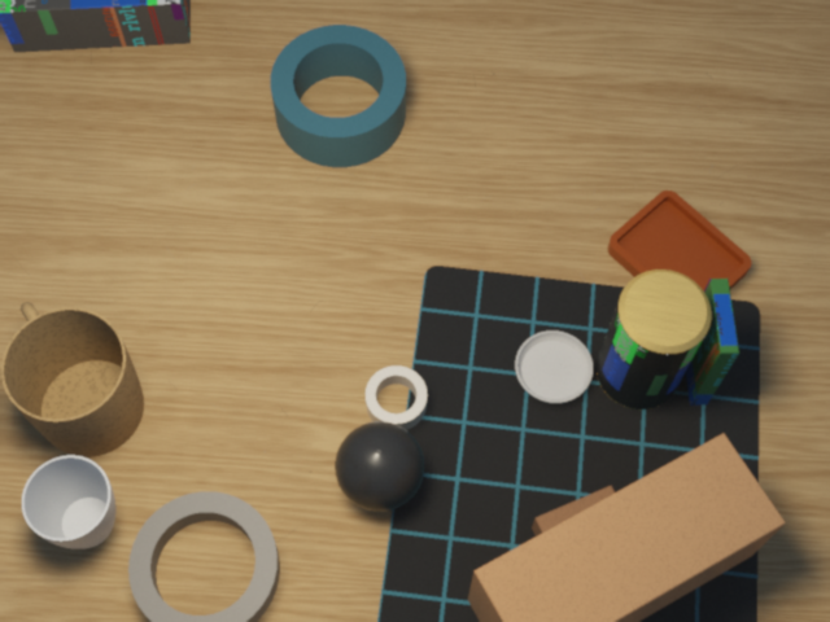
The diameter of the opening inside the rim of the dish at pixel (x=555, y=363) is 58 millimetres.
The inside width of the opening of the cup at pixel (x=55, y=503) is 59 millimetres.
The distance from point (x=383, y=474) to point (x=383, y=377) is 102 millimetres.
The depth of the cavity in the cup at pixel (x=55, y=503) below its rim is 64 millimetres.
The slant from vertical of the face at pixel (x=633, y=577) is 90°.
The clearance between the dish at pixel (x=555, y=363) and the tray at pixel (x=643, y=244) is 78 millimetres.
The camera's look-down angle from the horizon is 65°.
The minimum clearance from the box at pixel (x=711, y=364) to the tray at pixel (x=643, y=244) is 12 millimetres.
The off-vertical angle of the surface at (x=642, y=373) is 0°.
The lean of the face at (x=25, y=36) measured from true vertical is 0°.
